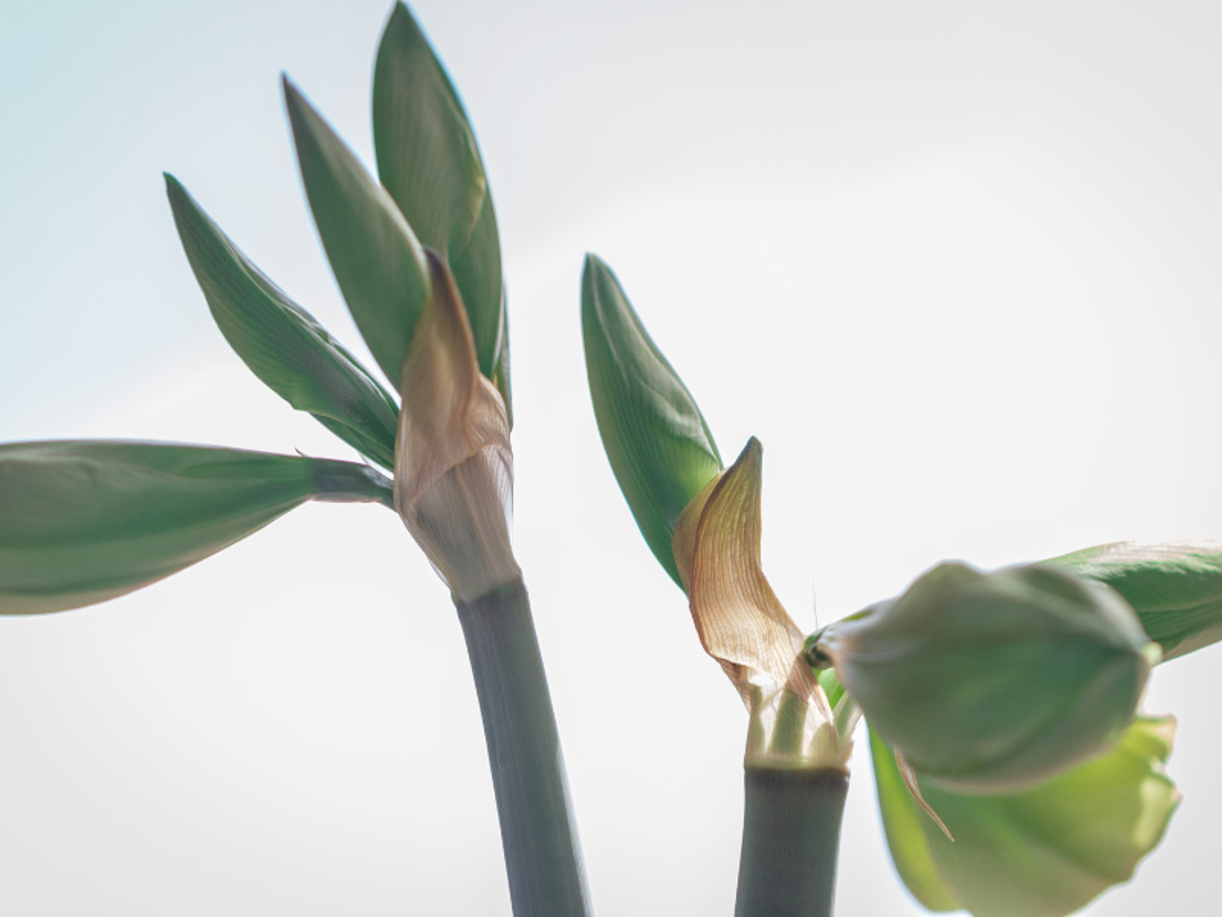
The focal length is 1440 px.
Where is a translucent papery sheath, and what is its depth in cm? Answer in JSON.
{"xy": [455, 450], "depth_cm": 31.6}
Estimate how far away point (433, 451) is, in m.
0.32
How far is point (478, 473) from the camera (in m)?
0.33
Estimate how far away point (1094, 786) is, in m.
0.28
